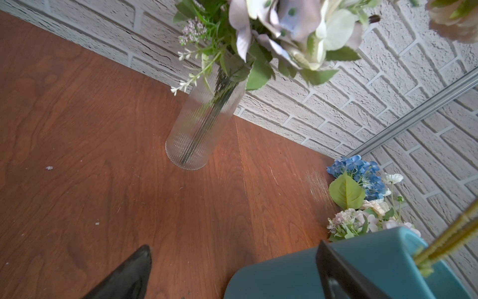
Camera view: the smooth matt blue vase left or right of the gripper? Pretty sure it's right.
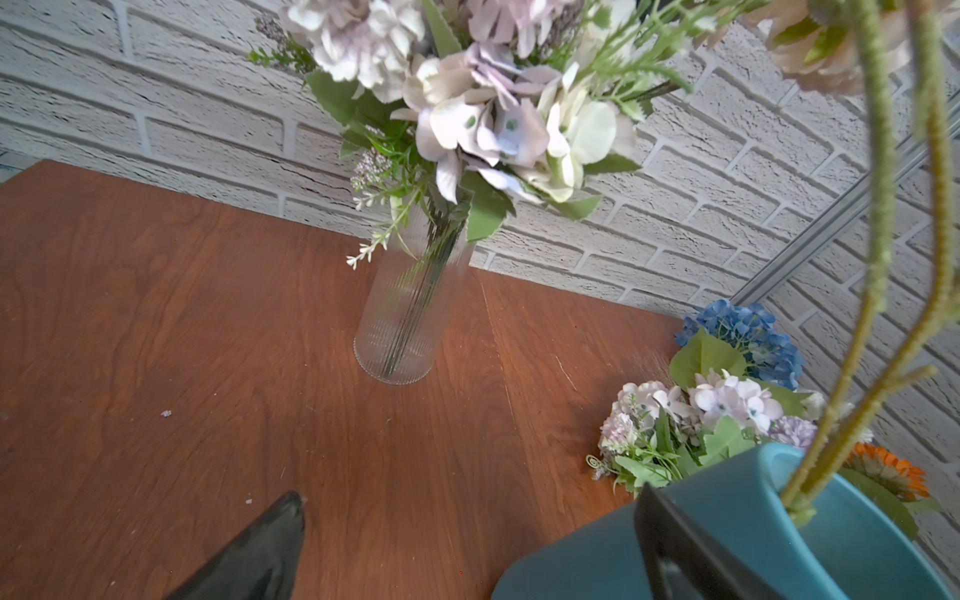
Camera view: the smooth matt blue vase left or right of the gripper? Pretty sure it's right.
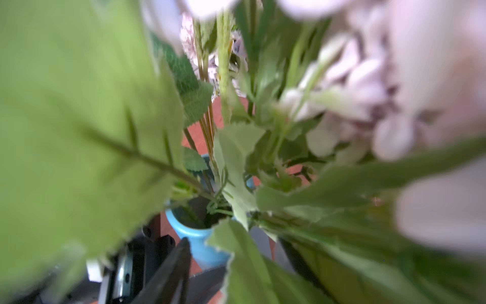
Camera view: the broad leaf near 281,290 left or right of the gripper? Pretty sure it's right.
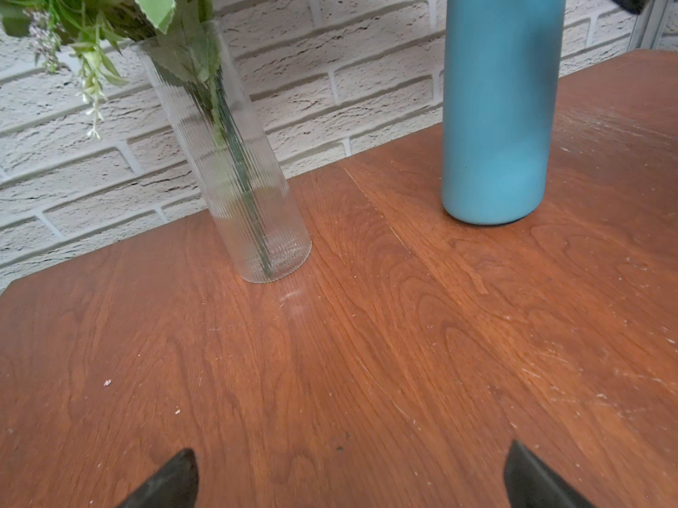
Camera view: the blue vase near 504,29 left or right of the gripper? Pretty sure it's right.
